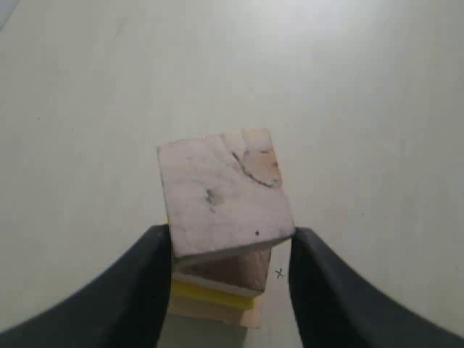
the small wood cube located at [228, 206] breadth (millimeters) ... 38
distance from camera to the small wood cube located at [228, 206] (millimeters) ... 113
